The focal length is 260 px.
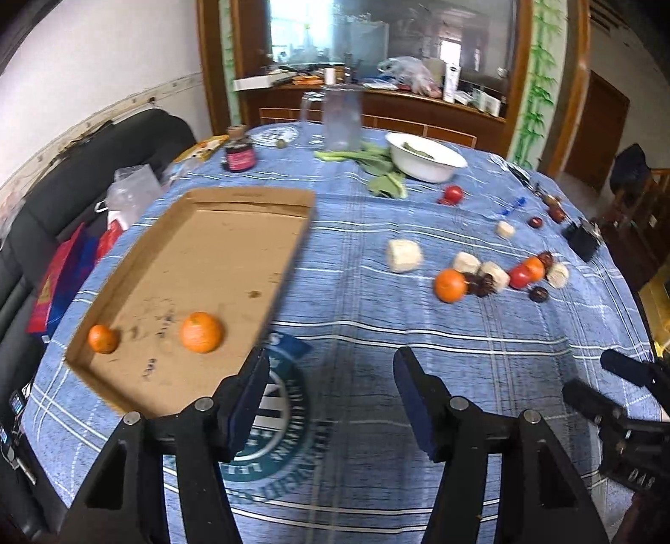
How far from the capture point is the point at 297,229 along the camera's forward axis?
0.321 meters

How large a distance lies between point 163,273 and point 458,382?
33.6 centimetres

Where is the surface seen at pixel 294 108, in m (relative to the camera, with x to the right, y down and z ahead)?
(-0.173, -0.724, 0.984)

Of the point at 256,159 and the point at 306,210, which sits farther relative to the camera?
the point at 256,159

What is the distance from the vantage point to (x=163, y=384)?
0.178 metres

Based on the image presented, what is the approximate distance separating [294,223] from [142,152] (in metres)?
1.093

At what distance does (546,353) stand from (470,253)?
0.519 feet

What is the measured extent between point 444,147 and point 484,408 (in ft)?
1.527

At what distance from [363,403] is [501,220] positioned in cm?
34.2

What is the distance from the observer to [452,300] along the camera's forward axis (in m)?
0.240

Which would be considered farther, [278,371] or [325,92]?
[325,92]

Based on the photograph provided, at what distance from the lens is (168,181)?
2.797 feet

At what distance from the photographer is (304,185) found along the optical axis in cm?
40.6

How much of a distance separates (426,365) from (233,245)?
0.250 m

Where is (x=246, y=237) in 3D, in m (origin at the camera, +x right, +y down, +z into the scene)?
(-0.110, -0.044, 0.312)

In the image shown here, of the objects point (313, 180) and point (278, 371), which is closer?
point (278, 371)

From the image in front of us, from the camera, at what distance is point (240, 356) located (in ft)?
0.671

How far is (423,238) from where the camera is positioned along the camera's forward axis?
31.5cm

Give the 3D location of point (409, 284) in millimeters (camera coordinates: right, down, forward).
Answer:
(78, 12, 265)

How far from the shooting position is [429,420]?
67mm

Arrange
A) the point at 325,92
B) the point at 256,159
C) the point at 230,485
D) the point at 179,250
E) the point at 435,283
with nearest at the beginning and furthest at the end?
the point at 230,485
the point at 435,283
the point at 179,250
the point at 325,92
the point at 256,159

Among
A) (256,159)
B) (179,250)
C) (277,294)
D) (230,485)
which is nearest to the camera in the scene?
(230,485)

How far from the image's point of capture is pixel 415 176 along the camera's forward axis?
0.411 metres
